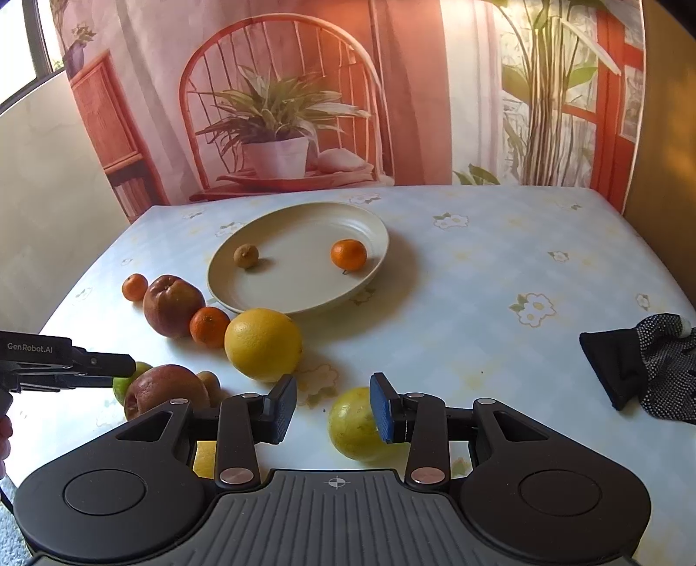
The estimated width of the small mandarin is 3.6 cm.
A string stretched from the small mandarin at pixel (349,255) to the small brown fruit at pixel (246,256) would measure 11.7 cm.
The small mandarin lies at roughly 30.9 cm from the camera.
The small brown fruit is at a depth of 34.8 cm.
